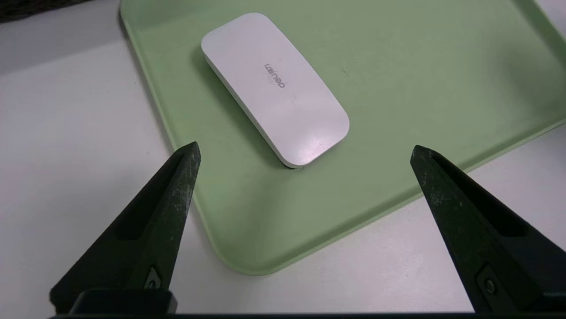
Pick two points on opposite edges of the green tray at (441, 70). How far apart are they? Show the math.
Real size: about 31.6 cm
Edges: (170, 137), (533, 137)
Apparent size = 533 - 170 = 363 px
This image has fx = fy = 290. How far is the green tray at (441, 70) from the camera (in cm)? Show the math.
Depth = focal length * real size / apparent size = 290 * 31.6 / 363 = 25.2 cm
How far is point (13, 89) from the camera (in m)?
0.220
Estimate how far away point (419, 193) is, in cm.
23.0
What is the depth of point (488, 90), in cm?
26.8
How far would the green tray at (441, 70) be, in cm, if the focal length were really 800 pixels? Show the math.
Depth = focal length * real size / apparent size = 800 * 31.6 / 363 = 69.6 cm
